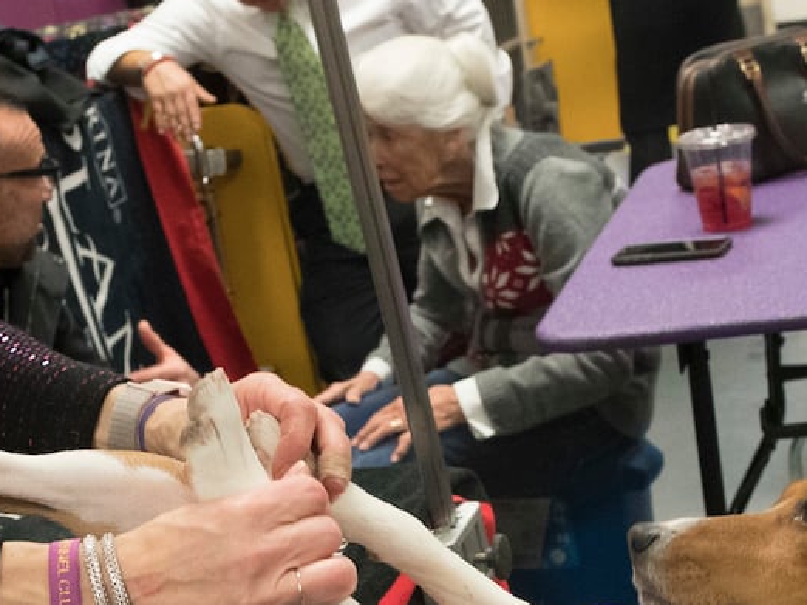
Question: camera to the green patterned tie distance pls
Use a full sentence.
Answer: The camera depth at the green patterned tie is 3.20 metres.

